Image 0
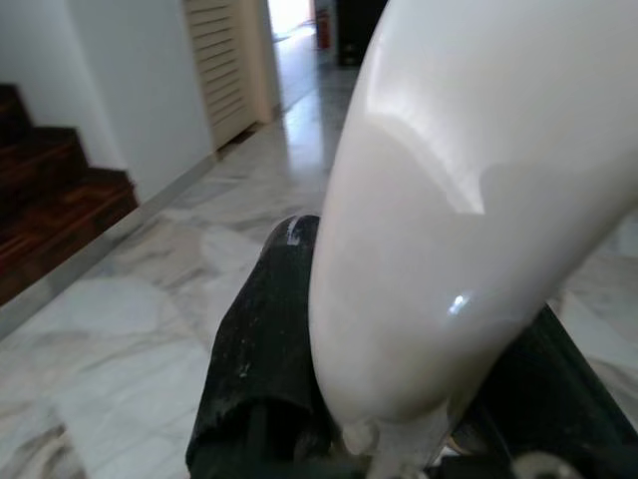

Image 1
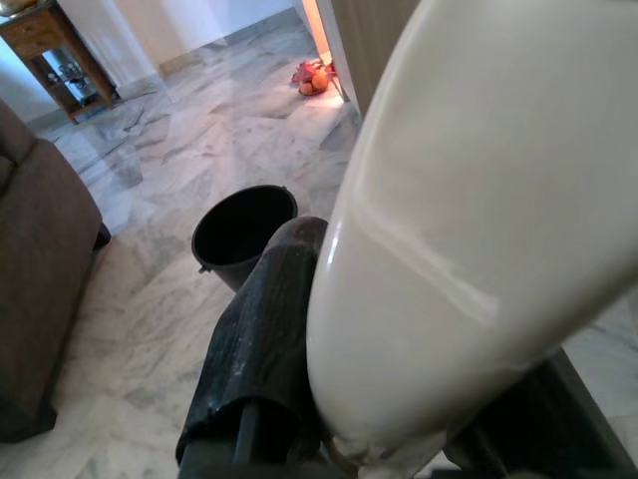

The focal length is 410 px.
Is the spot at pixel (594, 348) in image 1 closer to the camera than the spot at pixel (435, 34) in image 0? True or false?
False
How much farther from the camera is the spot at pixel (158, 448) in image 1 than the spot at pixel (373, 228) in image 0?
33.3 inches
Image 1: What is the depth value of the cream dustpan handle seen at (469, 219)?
~2.2 inches
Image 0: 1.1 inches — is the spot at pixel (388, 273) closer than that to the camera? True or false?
False
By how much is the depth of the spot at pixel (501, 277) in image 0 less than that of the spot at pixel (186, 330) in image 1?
42.1 inches
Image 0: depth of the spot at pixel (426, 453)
~2.9 inches
